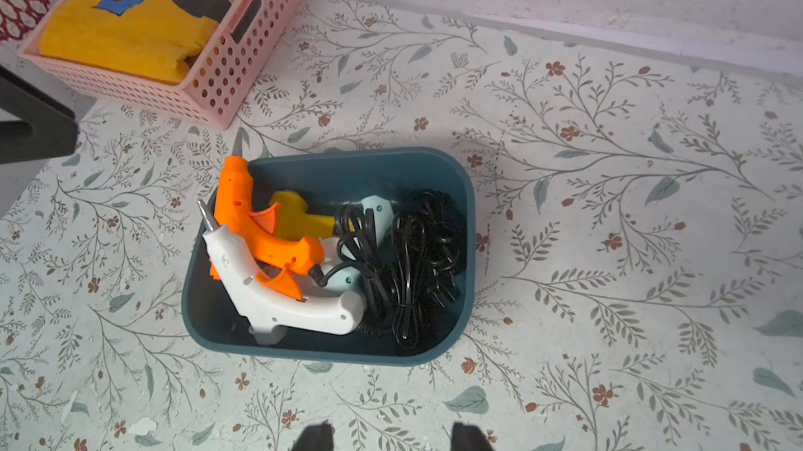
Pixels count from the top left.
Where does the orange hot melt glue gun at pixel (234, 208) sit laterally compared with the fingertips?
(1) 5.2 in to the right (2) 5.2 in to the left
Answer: 2
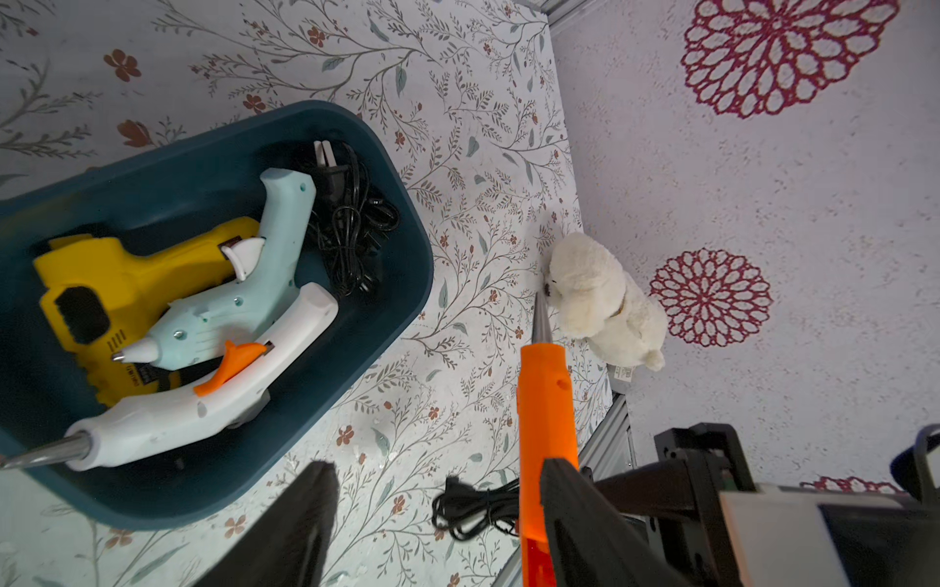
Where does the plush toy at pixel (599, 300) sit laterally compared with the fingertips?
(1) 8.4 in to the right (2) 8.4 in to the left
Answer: 1
